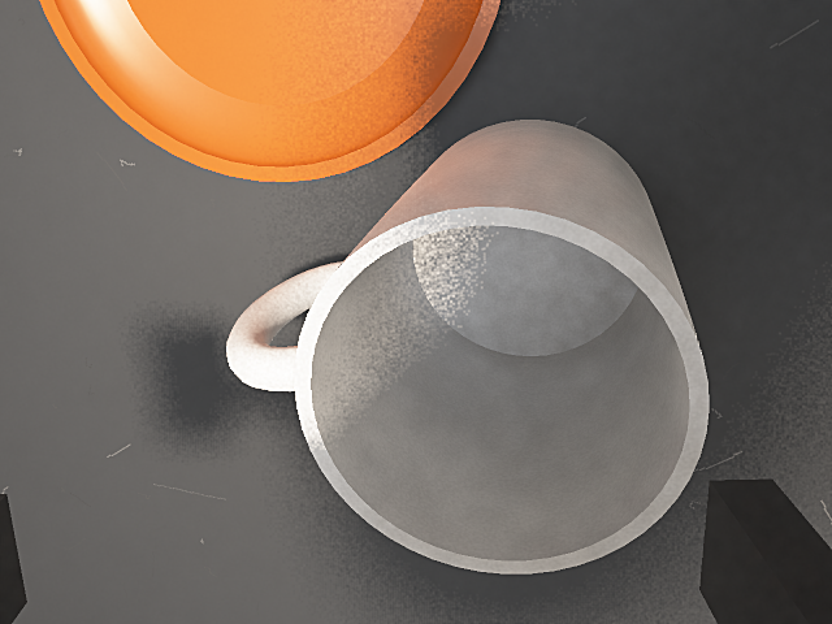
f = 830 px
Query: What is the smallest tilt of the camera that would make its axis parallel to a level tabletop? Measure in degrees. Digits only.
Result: 65
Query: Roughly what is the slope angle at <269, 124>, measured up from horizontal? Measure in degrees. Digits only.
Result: 19
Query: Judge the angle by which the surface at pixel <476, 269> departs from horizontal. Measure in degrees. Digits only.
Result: 0
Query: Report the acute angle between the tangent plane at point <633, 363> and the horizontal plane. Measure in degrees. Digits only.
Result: 89
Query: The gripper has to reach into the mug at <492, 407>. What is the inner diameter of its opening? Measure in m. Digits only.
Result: 0.07
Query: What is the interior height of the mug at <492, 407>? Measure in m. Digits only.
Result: 0.09
